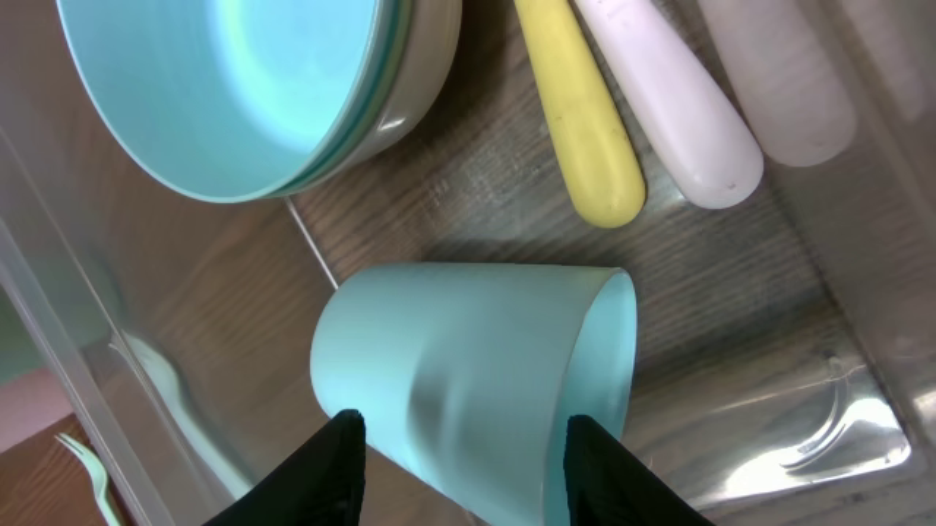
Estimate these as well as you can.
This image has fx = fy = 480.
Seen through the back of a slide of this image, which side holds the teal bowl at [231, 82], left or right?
Right.
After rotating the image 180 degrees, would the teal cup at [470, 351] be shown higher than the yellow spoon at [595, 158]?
Yes.
